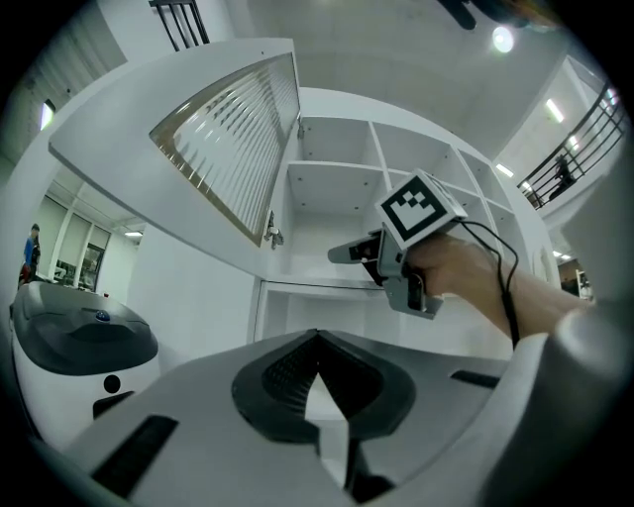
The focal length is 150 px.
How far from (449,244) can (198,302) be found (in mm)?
805

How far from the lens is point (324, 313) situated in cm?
49.1

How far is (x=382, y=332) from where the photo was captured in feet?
1.060

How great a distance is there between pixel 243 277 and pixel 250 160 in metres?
0.492

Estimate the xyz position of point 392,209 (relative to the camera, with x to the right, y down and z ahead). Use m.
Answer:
(0.081, -0.048, 0.145)

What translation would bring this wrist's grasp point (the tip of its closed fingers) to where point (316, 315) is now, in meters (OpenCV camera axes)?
(-0.006, 0.155, 0.379)

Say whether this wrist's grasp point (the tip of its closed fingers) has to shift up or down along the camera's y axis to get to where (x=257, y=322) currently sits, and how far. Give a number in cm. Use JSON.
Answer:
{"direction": "down", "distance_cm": 7.5}

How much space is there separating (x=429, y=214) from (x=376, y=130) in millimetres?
637

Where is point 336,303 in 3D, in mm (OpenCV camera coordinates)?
(71, 170, 502)

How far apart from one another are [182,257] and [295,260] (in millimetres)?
592

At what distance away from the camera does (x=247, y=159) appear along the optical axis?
0.184m

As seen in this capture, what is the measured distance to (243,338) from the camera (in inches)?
19.82

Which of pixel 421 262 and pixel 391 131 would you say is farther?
pixel 391 131

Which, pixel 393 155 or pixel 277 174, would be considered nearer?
pixel 277 174

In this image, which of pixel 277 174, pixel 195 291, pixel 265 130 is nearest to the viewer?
pixel 265 130

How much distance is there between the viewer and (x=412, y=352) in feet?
0.202

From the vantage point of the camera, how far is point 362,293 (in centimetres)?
27.0

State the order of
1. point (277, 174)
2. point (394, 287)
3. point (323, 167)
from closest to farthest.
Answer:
point (394, 287), point (277, 174), point (323, 167)

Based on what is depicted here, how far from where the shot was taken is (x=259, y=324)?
0.844 feet

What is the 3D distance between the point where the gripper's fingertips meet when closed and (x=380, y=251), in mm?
103

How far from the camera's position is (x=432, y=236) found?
14.1 centimetres

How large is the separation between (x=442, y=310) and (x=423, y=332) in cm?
12.7

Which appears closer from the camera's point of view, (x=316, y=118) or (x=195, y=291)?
(x=316, y=118)

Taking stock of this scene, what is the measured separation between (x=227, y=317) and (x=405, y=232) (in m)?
0.653

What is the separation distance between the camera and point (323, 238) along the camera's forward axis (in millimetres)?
573

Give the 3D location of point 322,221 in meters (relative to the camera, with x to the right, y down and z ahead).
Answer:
(0.026, -0.135, 0.595)

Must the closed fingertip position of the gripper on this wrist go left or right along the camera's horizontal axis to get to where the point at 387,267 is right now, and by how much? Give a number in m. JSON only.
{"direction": "right", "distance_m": 0.074}
